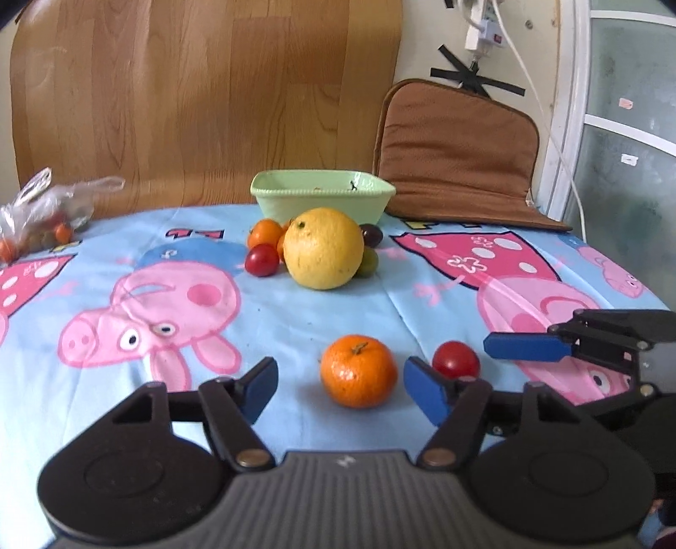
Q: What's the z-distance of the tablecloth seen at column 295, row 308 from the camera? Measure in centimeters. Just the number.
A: 23.1
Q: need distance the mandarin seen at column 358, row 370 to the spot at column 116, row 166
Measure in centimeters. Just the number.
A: 54.6
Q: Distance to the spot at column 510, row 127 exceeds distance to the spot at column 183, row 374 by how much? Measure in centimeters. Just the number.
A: 34.3
